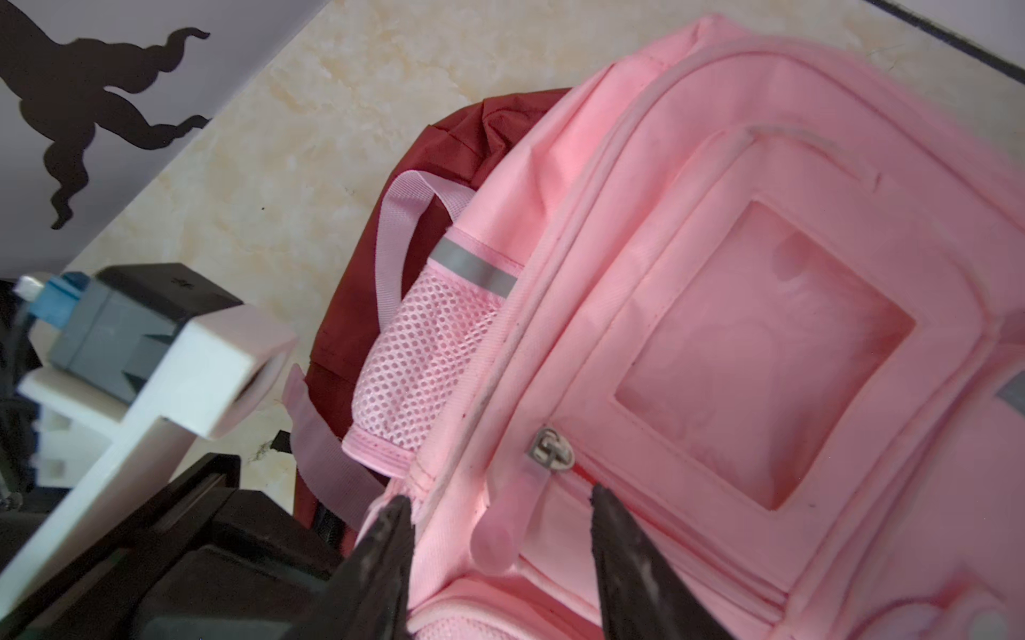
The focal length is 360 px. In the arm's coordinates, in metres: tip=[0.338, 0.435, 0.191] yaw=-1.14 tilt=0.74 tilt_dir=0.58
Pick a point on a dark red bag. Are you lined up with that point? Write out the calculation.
Dark red bag: pixel (351, 301)
Where the gripper would land, going straight down: (507, 508)
Gap right in the image ≈ -0.116 m
Gap up in the image ≈ 0.091 m
Image right, in the arm's axes = (cos(yaw), sin(yaw)) = (cos(-1.14), sin(-1.14)) = (0.418, -0.909)
Image up, in the arm's axes = (-sin(yaw), cos(yaw)) = (0.909, 0.418)
Move = gap right × image right + gap up × image up = -0.116 × (0.418, -0.909) + 0.091 × (0.909, 0.418) = (0.034, 0.143) m
Target = tip + move = (0.338, 0.435) + (0.034, 0.143) = (0.372, 0.578) m
Distance to move = √(0.034² + 0.143²) = 0.147 m
Lined up (within 0.02 m)? 0.147 ≥ 0.02, so no
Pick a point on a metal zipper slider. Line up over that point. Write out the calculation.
Metal zipper slider: pixel (551, 449)
Where the gripper would land, going straight down: (507, 508)
Gap right in the image ≈ 0.013 m
Gap up in the image ≈ 0.014 m
Image right, in the arm's axes = (cos(yaw), sin(yaw)) = (cos(-1.14), sin(-1.14)) = (0.418, -0.909)
Image up, in the arm's axes = (-sin(yaw), cos(yaw)) = (0.909, 0.418)
Move = gap right × image right + gap up × image up = 0.013 × (0.418, -0.909) + 0.014 × (0.909, 0.418) = (0.018, -0.006) m
Target = tip + move = (0.338, 0.435) + (0.018, -0.006) = (0.356, 0.429) m
Distance to move = √(0.018² + (-0.006)²) = 0.019 m
Lined up to begin with (within 0.02 m)? 0.019 < 0.02, so yes
